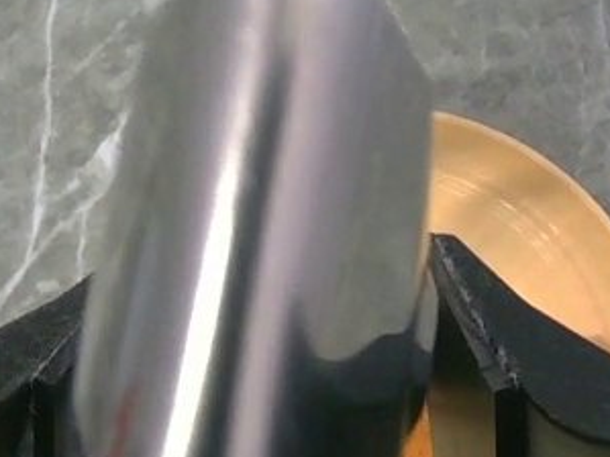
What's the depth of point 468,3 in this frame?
Its depth is about 13.7 inches.
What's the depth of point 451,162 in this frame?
Its depth is about 12.7 inches.
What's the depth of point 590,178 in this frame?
Its depth is about 13.1 inches.
